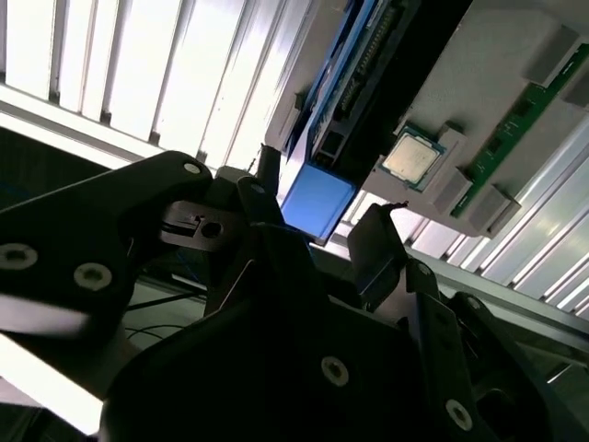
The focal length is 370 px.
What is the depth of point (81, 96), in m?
0.276
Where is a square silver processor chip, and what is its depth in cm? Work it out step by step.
Pixel: (411, 157)
Opposite edges: (398, 177), (424, 140)
Span in the image = √((424 - 398)² + (177 - 140)²) = 45 px
True span ≈ 3.3 cm
Depth = focal length × true span / span in the image = 370 × 3.3 / 45 = 27.1 cm
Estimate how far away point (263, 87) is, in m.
0.267
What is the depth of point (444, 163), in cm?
27.8
